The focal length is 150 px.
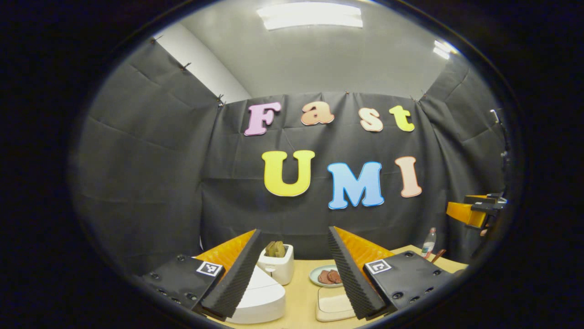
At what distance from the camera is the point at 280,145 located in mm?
1023

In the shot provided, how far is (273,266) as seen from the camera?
0.449 m

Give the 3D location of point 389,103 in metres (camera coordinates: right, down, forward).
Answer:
(0.820, -0.593, 0.917)

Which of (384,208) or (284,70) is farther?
(284,70)

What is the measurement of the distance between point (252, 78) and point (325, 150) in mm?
2813

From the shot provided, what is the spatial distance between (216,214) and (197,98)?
1.168 meters

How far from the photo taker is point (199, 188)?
1017 millimetres

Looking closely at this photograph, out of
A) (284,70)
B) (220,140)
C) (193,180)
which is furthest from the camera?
(284,70)

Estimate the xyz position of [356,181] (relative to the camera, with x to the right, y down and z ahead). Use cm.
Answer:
(38.9, 10.5, 81.8)

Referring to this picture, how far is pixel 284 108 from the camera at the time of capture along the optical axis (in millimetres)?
1147

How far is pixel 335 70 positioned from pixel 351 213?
2.463 meters

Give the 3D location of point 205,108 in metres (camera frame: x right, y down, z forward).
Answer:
(-0.846, -0.634, 1.140)

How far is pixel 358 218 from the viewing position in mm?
740

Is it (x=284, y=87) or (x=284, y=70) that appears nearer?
(x=284, y=70)

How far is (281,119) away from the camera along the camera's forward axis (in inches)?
43.88

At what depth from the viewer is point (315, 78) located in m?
2.215

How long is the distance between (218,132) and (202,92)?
20.92 inches

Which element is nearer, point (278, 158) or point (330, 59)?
point (278, 158)

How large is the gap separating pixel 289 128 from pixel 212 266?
1072 mm

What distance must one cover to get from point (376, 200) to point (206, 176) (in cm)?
127.1

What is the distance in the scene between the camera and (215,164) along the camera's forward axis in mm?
1095

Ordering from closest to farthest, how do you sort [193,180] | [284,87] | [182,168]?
[182,168] < [193,180] < [284,87]

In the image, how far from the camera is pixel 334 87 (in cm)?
228.3
